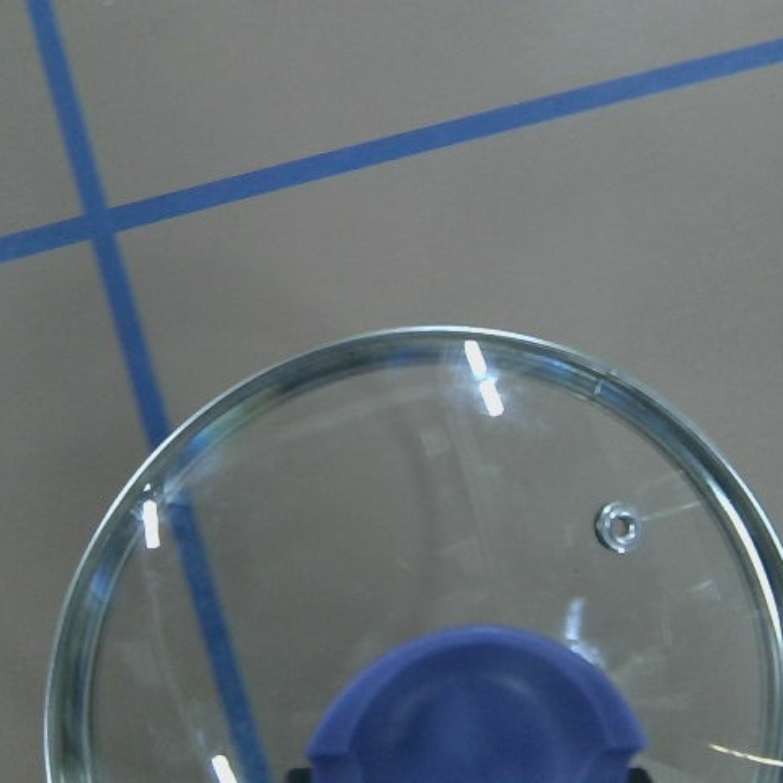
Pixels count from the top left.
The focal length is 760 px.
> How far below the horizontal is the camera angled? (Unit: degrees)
85°
